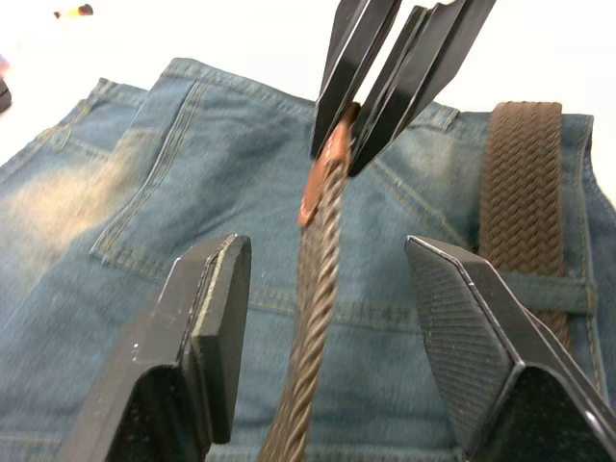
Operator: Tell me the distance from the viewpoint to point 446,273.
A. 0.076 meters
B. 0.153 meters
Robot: A
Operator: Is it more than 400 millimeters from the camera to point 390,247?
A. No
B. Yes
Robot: A
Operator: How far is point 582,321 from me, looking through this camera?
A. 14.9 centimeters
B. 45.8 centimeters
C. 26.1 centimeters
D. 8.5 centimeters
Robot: A
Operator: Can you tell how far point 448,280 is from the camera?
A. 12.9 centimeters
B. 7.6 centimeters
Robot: B
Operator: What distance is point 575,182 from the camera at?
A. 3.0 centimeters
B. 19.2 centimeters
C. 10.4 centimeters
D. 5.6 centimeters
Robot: B
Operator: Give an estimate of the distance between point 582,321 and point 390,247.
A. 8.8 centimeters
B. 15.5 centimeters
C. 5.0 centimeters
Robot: A
